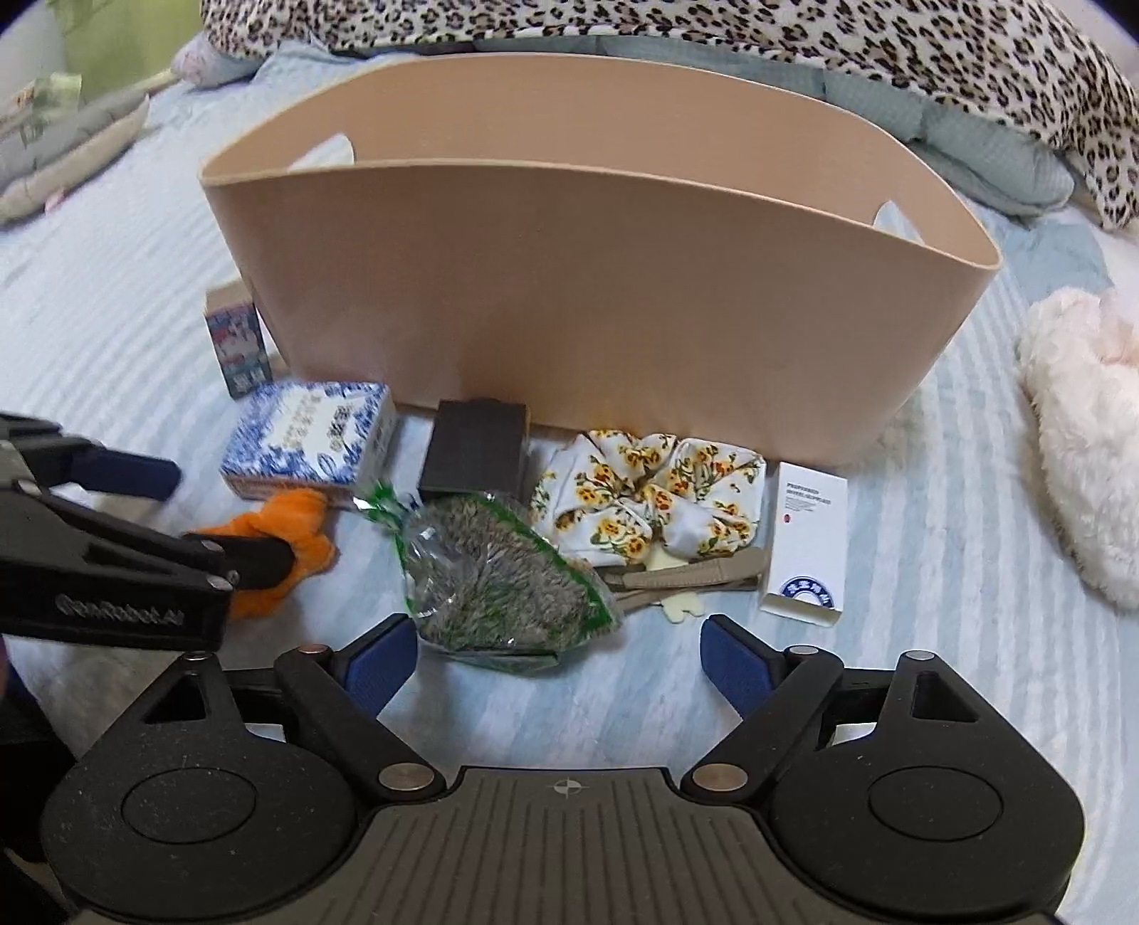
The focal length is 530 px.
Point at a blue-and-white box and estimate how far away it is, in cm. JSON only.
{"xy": [307, 442], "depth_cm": 17.9}
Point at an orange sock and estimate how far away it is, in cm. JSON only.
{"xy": [311, 551], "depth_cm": 16.9}
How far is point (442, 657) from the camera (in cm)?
16.5
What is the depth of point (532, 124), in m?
0.259
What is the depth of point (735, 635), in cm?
12.2
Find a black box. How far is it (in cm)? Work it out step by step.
Pixel: (473, 452)
Edge pixels: (427, 450), (526, 448)
Size in the image = √((526 - 427)² + (450 - 448)²) = 99 px
Actual size ≈ 3.4 cm
Distance = focal length · actual size / size in the image = 530 · 3.4 / 99 = 18.2 cm
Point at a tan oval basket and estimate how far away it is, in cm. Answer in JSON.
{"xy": [590, 284], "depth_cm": 14.1}
